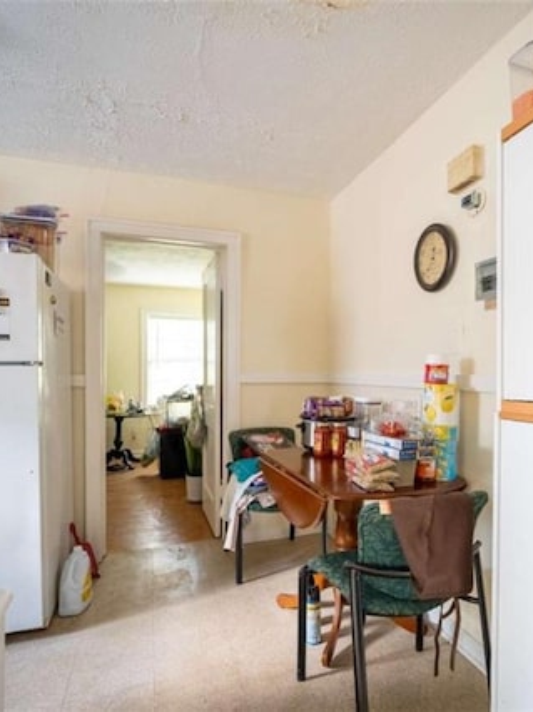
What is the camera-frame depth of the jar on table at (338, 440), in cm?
201.1
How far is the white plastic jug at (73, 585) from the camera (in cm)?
223.2
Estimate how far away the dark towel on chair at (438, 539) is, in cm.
137.1
